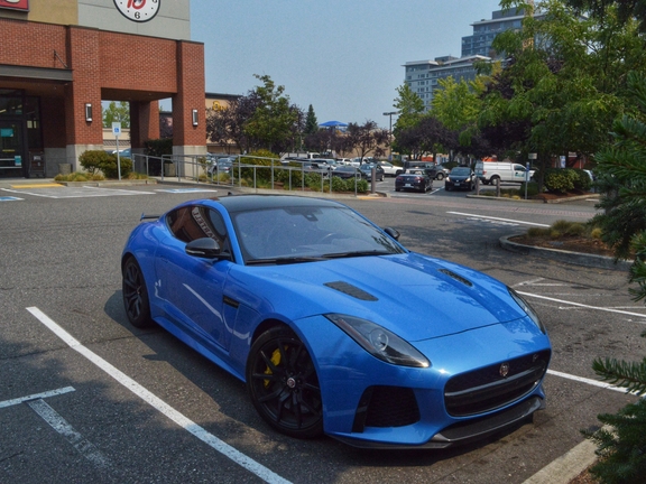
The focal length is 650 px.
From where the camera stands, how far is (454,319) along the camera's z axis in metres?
3.98

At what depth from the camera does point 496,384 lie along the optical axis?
12.2 feet

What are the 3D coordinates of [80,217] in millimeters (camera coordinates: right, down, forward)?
(-5567, -553, 15016)

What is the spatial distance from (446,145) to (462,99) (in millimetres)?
5108

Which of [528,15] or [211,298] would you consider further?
[528,15]

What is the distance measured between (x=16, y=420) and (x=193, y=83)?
28709 millimetres

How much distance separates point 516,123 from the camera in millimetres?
36571

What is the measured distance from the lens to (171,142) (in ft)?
107

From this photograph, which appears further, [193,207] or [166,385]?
[193,207]

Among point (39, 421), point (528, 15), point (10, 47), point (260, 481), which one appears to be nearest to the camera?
point (260, 481)

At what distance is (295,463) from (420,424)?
770mm

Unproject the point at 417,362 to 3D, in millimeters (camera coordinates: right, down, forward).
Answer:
(522, 664, 3579)

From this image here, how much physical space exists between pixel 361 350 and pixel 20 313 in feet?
15.7

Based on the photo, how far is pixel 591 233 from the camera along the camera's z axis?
12469 mm

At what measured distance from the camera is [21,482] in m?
3.55

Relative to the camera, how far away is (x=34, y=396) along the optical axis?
187 inches

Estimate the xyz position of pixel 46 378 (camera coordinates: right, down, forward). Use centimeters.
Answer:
(-216, 107, 512)

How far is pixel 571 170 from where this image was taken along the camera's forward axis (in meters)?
32.5

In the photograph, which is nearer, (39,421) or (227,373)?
(39,421)

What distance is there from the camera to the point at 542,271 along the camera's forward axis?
1022cm

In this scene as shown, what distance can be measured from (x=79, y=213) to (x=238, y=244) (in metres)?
12.1

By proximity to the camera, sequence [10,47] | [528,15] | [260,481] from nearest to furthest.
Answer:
[260,481] → [528,15] → [10,47]

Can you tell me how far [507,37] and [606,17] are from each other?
2.56 m
